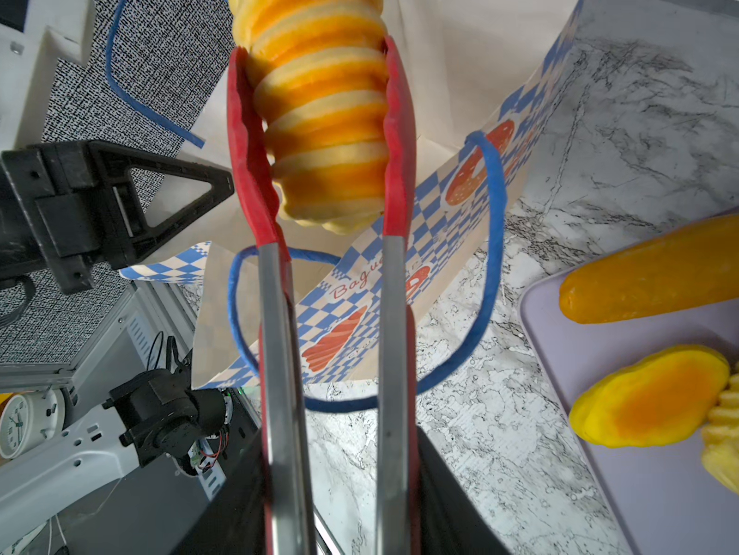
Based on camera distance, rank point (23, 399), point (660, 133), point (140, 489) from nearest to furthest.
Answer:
point (660, 133) → point (140, 489) → point (23, 399)

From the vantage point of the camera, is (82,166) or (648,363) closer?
(82,166)

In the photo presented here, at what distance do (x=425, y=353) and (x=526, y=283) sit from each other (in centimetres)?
13.8

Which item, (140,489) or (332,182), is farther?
(140,489)

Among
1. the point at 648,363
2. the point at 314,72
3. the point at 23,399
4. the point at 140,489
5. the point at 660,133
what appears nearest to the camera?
the point at 314,72

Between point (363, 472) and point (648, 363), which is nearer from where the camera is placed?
point (648, 363)

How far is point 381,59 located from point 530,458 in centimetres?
37.5

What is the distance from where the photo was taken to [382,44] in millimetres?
105

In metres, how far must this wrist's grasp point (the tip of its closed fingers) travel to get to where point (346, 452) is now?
0.335

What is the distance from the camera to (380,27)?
4.05 inches

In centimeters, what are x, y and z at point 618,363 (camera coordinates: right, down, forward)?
(24.2, 7.8, 33.2)

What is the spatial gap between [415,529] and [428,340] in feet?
1.069

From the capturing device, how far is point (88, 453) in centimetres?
28.0

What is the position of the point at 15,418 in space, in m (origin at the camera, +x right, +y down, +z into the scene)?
(-0.650, 0.242, 0.518)

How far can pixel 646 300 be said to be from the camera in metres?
0.297

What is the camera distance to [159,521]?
44.4 centimetres

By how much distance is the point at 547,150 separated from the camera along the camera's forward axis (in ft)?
1.289

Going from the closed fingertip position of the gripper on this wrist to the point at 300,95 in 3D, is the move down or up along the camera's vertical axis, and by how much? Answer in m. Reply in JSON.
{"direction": "up", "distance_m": 0.102}

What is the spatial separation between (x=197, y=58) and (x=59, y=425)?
25.84 inches

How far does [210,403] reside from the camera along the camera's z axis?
407 mm

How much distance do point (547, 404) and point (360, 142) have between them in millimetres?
349

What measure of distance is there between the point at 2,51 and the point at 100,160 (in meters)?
0.057

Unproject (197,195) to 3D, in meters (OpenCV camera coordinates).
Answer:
(-0.117, -0.052, 0.198)

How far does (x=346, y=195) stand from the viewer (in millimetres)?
100

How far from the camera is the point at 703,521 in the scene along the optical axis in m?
0.297

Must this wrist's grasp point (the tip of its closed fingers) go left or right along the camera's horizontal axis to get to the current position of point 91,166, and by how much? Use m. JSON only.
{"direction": "left", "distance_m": 0.127}

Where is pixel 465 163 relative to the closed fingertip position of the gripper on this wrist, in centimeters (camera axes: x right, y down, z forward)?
(5.4, -9.7, 5.3)
